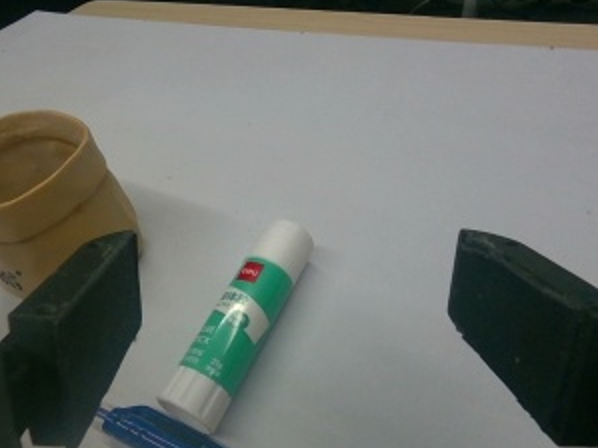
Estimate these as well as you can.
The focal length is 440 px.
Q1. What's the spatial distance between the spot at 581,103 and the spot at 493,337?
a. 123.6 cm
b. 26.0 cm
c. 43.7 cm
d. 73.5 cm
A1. b. 26.0 cm

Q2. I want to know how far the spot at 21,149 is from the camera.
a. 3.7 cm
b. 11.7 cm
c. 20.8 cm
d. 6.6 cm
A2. c. 20.8 cm

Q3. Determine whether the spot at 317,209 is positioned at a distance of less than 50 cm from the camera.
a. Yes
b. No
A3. a. Yes

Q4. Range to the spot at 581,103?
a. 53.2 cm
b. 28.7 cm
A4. b. 28.7 cm

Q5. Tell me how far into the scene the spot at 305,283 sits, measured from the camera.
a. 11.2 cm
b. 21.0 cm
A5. b. 21.0 cm

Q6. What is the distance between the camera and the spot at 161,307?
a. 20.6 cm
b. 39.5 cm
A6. a. 20.6 cm

